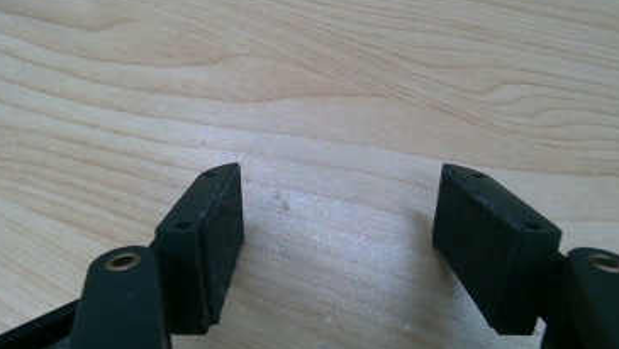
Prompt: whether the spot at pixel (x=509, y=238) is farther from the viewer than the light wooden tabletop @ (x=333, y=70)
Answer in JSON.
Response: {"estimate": false}

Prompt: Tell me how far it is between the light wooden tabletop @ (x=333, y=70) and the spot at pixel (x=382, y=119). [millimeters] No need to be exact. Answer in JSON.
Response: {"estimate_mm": 29}

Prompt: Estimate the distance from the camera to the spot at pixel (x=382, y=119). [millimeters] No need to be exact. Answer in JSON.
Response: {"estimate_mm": 132}

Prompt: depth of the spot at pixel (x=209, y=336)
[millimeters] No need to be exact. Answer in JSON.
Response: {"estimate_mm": 99}

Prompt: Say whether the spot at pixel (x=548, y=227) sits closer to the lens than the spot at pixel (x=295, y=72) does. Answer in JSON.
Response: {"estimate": true}

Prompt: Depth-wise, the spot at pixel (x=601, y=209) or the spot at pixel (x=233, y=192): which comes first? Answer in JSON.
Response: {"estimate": "spot at pixel (x=233, y=192)"}

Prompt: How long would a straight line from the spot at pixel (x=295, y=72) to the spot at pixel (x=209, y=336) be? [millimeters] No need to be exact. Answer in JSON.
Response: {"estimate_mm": 97}

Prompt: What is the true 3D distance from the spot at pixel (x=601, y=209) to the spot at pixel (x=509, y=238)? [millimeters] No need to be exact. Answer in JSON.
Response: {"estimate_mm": 70}

